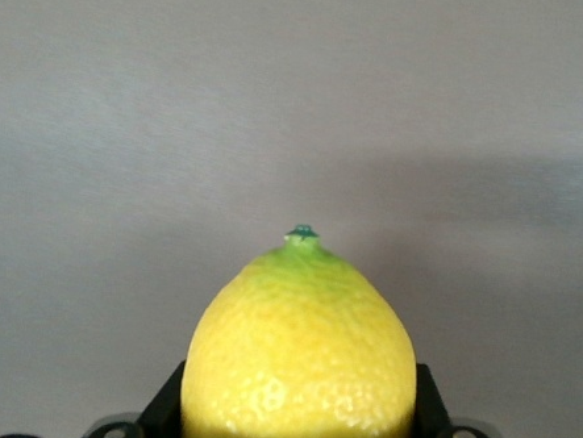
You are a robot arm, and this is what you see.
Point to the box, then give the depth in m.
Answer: I'd need a view that shows the box, and this one doesn't.
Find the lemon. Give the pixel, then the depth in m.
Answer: (299,393), 0.109 metres
